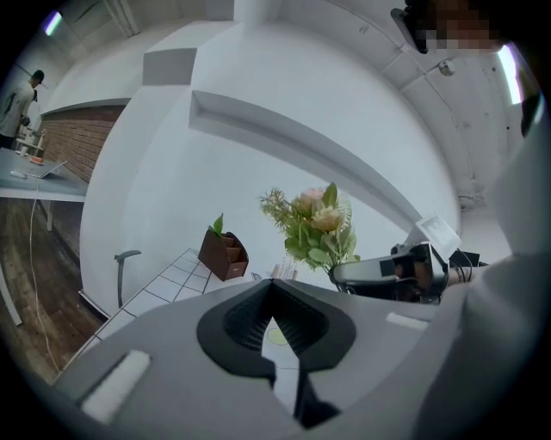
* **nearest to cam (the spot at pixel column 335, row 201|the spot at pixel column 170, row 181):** The spot at pixel column 335, row 201
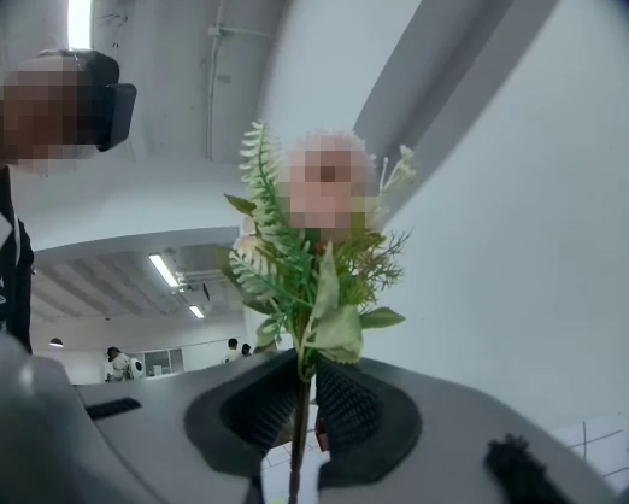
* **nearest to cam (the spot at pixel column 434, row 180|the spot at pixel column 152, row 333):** The spot at pixel column 434, row 180
